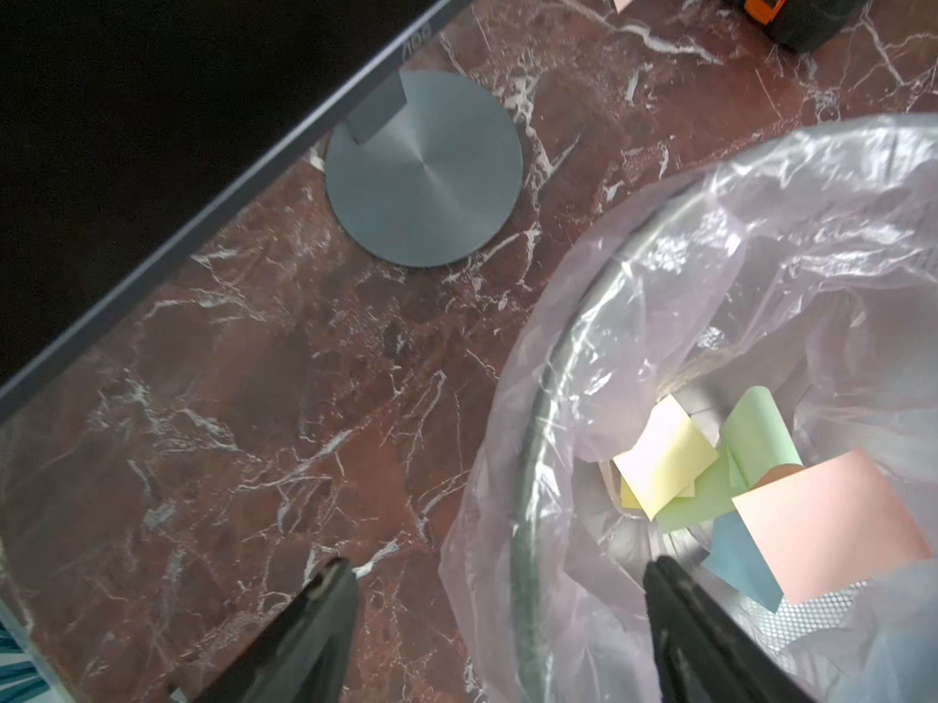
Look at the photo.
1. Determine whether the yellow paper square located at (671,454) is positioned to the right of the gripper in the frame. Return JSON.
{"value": true}
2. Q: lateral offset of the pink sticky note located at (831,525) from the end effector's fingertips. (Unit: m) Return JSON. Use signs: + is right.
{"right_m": 0.175}
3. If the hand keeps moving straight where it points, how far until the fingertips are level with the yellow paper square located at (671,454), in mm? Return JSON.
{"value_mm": 158}
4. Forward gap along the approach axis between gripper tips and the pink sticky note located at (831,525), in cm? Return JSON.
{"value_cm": 8.3}
